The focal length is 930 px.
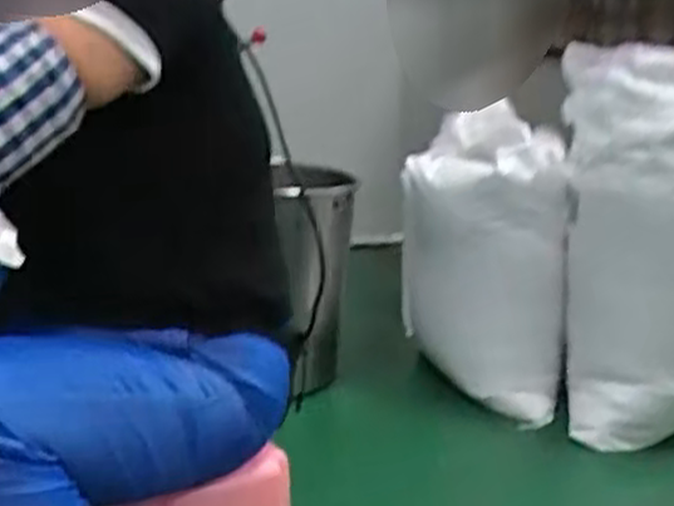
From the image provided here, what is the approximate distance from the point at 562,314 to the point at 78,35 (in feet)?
3.756

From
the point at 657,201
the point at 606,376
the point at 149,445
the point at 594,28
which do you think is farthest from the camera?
the point at 594,28

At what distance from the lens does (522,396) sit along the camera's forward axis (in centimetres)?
163.7

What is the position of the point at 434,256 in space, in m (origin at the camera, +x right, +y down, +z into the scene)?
(0.170, 0.007, 1.612)

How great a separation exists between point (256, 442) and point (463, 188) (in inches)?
29.90

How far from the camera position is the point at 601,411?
154.1 cm

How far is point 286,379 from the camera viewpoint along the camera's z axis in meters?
1.023

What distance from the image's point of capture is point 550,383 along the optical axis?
162.7cm

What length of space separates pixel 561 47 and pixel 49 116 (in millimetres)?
1566

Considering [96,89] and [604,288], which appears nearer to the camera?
[96,89]

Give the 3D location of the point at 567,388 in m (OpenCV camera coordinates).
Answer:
(0.397, 0.233, 1.586)

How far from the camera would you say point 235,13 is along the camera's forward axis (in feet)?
5.993

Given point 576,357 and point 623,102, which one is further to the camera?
point 576,357

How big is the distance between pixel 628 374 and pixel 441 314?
1.098 feet

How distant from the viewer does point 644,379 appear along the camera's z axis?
5.008 feet

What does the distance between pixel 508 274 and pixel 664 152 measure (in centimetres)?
35.5

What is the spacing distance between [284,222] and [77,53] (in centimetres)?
73.2

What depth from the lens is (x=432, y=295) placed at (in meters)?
1.640

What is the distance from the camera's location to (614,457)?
1542mm

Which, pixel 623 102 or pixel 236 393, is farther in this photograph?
pixel 623 102

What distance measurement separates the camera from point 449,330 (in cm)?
165.3

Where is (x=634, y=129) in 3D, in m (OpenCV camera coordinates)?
(0.451, -0.187, 1.395)

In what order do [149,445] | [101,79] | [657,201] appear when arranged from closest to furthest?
[101,79] < [149,445] < [657,201]
